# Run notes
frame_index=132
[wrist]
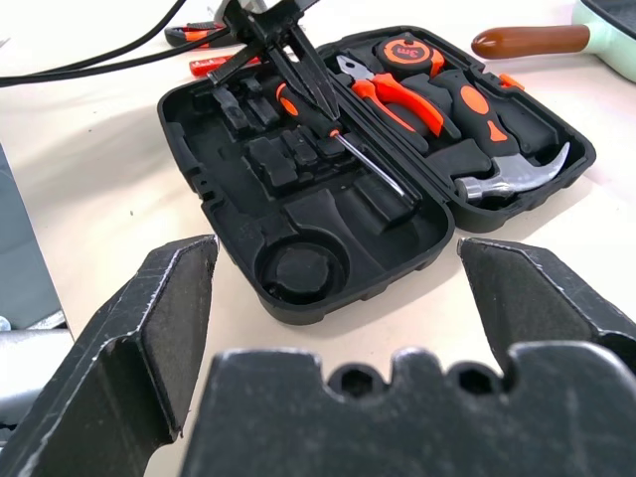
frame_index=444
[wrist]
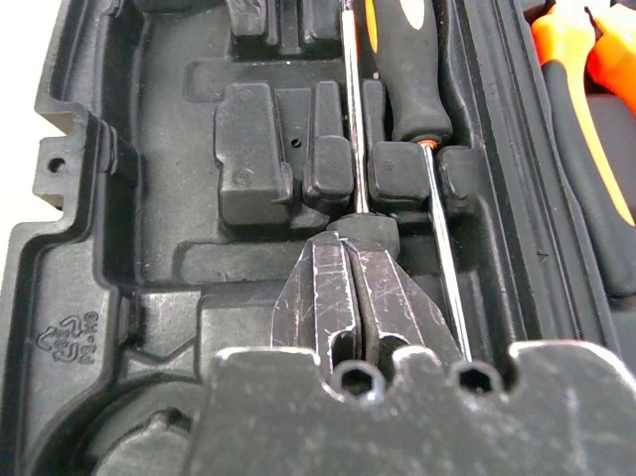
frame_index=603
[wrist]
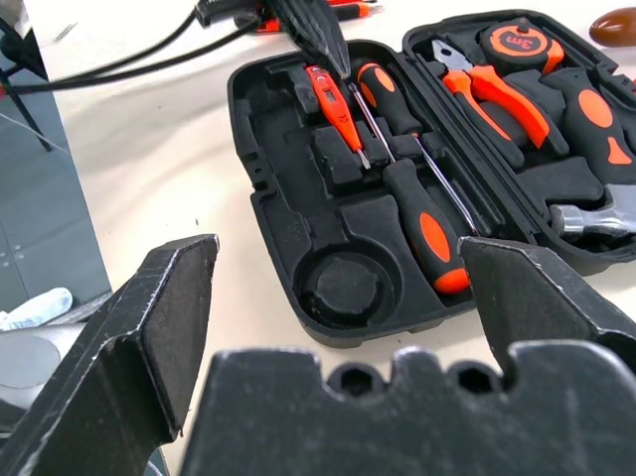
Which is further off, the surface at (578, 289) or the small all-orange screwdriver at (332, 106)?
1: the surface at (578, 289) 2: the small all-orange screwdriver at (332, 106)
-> 2
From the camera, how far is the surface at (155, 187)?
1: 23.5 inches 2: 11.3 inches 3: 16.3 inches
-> 2
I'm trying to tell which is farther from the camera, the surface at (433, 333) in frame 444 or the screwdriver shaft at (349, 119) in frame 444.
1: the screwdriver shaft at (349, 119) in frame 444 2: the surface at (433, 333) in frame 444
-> 1
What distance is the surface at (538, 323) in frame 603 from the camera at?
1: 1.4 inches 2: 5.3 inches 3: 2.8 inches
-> 3
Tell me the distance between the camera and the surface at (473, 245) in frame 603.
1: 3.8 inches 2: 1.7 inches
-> 1
